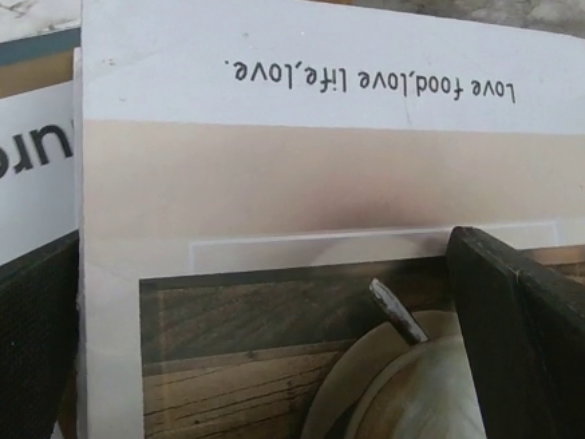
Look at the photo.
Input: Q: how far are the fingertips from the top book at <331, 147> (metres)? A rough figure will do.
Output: About 0.03 m straight-line.
